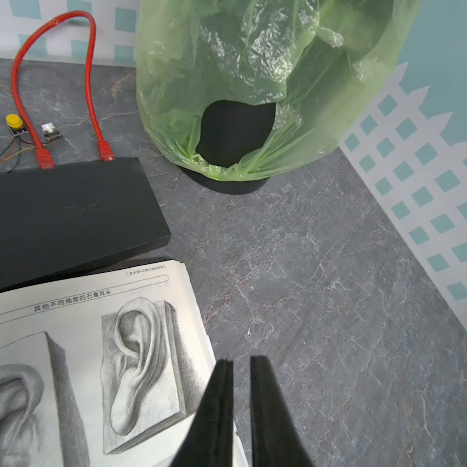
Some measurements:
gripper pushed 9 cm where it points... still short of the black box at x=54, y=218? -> Yes.
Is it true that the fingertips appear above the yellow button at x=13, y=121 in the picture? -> No.
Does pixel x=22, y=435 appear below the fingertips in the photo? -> Yes.
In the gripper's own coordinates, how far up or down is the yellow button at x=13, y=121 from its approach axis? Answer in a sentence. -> The up/down move of the end effector in its own frame that lines it up with the yellow button at x=13, y=121 is 5.7 cm up.
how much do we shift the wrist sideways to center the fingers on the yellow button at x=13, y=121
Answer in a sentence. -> Relative to the jaws, the side-to-side position of the yellow button at x=13, y=121 is 23.1 cm to the left.
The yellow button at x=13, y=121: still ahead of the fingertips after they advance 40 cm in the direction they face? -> No.
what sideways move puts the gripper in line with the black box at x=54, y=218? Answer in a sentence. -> Relative to the jaws, the side-to-side position of the black box at x=54, y=218 is 16.6 cm to the left.
